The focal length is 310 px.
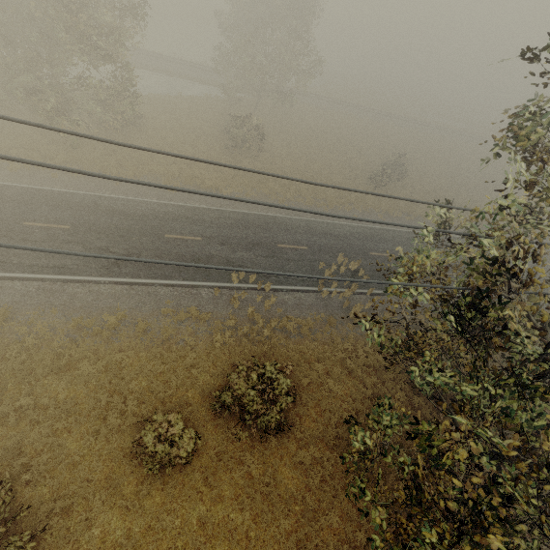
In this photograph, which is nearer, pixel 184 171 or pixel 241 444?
pixel 241 444

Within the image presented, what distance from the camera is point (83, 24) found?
1719cm

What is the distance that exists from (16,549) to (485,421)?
11.5 meters

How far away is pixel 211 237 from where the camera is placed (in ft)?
66.3

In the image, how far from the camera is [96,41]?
1859 centimetres

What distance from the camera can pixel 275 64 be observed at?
33571 millimetres

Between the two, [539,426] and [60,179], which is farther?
[60,179]

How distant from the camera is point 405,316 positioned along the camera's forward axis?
25.2ft

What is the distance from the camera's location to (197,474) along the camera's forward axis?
11718mm

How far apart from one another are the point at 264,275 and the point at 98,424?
1108cm

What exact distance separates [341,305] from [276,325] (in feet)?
16.0

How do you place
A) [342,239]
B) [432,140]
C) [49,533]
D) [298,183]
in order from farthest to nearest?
[432,140] → [298,183] → [342,239] → [49,533]

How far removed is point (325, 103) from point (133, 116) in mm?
30184

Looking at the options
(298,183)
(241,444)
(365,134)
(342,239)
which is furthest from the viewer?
(365,134)

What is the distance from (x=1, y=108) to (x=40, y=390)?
80.2 feet

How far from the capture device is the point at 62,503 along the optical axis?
10.1 m

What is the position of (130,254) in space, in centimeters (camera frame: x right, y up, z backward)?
(-821, 118, -1755)

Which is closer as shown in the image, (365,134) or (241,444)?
(241,444)

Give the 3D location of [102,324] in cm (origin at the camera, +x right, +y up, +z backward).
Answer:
(-803, -228, -1444)

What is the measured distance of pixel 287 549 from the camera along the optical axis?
11.1m

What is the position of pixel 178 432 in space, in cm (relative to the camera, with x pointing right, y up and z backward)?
(-341, -554, -1100)

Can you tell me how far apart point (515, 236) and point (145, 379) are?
14018mm
